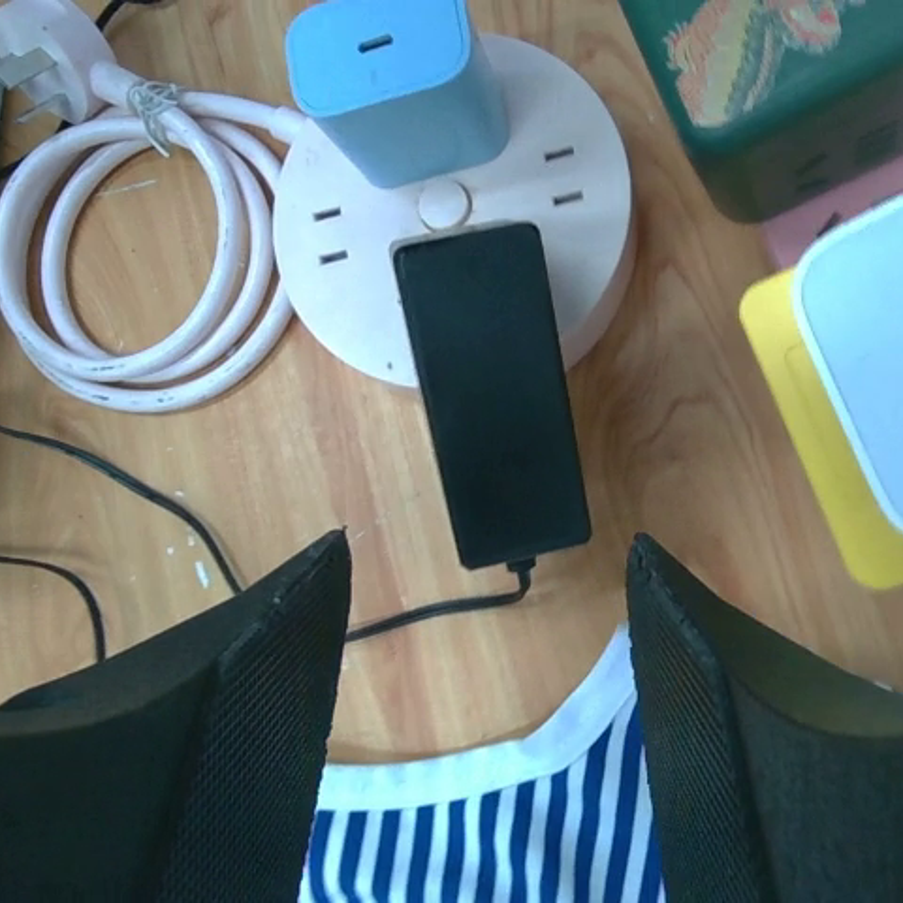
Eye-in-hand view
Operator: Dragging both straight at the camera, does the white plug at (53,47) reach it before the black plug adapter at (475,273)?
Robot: no
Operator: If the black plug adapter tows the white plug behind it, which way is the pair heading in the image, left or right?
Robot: right
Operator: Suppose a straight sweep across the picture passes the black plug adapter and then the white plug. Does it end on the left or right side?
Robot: left
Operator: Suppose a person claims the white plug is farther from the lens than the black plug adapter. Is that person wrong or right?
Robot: right
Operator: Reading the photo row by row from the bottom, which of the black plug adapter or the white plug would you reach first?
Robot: the black plug adapter
